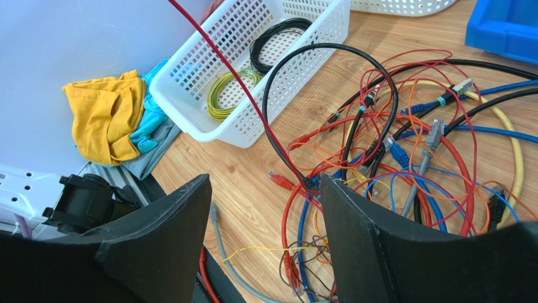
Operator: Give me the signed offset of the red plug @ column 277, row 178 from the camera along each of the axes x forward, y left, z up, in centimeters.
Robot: (39.4, -1.7, -4.0)
